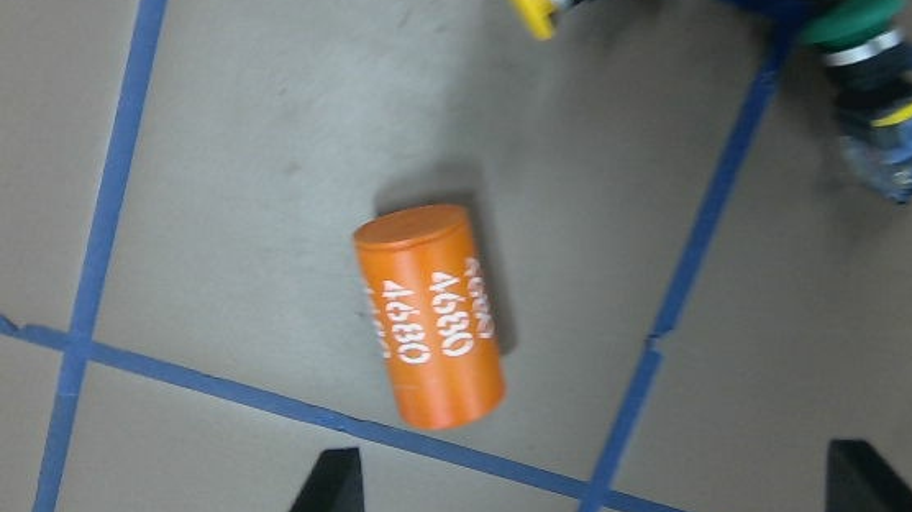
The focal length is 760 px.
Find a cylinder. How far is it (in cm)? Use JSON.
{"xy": [417, 255], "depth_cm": 28.8}
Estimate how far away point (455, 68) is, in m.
0.312
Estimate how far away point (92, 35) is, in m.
0.303
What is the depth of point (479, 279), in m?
0.307
